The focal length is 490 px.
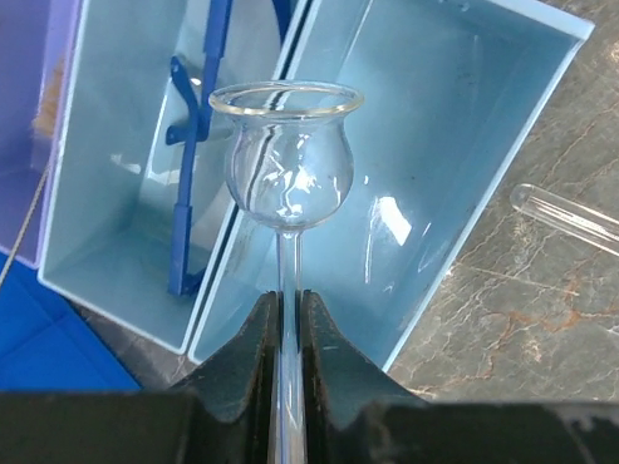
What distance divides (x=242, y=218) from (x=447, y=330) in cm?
12.8

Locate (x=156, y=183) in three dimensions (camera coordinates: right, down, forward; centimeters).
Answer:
(-8.2, -2.6, 26.1)

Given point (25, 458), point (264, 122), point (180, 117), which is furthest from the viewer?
point (180, 117)

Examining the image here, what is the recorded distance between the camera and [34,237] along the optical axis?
216 mm

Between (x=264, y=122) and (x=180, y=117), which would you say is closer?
(x=264, y=122)

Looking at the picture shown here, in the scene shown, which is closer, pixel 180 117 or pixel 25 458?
pixel 25 458

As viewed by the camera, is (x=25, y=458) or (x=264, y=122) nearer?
(x=25, y=458)

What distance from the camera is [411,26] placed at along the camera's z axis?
20.3 centimetres

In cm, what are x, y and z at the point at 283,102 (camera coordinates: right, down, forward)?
(-0.7, -3.4, 13.0)

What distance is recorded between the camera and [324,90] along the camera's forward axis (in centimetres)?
13.1

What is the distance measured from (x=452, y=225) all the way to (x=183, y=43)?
0.150 metres

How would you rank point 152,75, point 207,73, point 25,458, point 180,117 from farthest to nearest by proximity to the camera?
point 180,117 > point 152,75 > point 207,73 > point 25,458

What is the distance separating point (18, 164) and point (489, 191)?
248 millimetres

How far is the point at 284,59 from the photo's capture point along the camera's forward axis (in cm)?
15.6

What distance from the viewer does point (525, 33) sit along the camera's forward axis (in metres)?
0.160

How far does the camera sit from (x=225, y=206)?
254 millimetres

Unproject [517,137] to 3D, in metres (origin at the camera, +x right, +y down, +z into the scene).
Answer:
(0.060, -0.027, 0.143)

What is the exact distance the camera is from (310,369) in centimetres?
9.0

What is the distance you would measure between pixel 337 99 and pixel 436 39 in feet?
0.300

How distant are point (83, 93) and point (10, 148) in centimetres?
10.5

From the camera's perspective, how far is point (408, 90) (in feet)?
0.697

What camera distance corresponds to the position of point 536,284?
0.753 feet

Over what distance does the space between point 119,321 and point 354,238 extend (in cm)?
11.4
